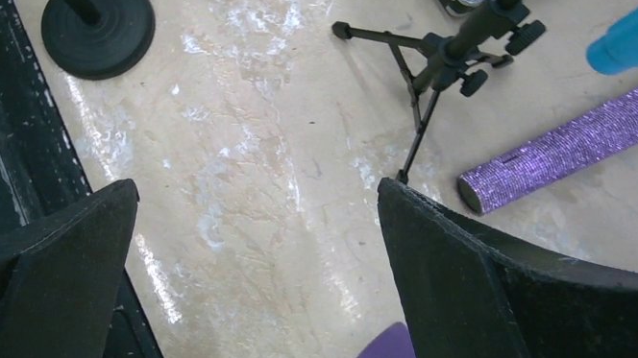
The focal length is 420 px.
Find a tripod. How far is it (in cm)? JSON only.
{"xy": [451, 53], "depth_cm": 28.7}
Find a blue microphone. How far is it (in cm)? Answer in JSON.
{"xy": [626, 48], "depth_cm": 23.7}
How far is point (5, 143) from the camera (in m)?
0.38
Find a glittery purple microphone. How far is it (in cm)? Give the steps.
Position in the image: (621, 123)
Endpoints: (554, 128), (574, 172)
Size in the image = sqrt((574 - 554)^2 + (172 - 128)^2) = 48 px
True size: about 3.8 cm
Depth = focal length * true size / size in the image = 420 * 3.8 / 48 = 33.2 cm
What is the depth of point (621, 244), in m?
0.35
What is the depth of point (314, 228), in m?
0.36
